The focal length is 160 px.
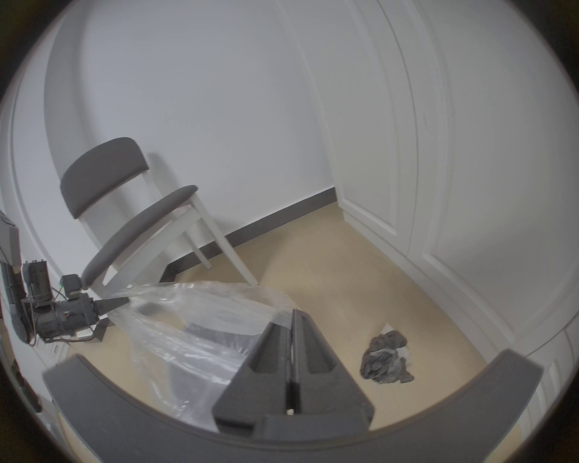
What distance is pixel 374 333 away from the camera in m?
0.336

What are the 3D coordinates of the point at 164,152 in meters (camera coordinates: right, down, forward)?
(-0.587, -0.376, 0.561)

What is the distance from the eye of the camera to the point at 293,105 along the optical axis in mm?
619

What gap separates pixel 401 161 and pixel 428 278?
30.9 cm

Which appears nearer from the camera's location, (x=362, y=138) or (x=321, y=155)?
(x=362, y=138)

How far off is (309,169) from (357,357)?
0.816m

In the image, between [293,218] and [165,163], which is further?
[293,218]

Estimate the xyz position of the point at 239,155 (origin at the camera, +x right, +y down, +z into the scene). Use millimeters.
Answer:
(-236, -362, 679)

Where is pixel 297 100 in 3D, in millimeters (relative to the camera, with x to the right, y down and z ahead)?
(38, -627, 609)

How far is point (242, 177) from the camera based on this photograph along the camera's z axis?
732 mm

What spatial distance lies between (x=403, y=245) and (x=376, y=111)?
348 mm

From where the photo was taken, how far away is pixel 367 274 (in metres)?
0.487

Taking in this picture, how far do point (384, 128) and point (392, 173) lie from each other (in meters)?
0.105

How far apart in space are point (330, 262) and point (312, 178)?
0.481 metres

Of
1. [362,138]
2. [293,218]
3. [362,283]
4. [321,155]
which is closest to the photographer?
[362,138]

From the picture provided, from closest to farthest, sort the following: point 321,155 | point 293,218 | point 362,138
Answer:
point 362,138, point 321,155, point 293,218

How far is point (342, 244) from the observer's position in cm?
64.0

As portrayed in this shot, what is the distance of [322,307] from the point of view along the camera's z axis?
45.3 centimetres

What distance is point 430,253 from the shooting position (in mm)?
290

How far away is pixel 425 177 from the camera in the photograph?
0.760 feet

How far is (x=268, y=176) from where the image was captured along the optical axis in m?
0.765

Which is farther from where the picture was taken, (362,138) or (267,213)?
(267,213)

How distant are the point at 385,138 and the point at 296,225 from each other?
0.632 m
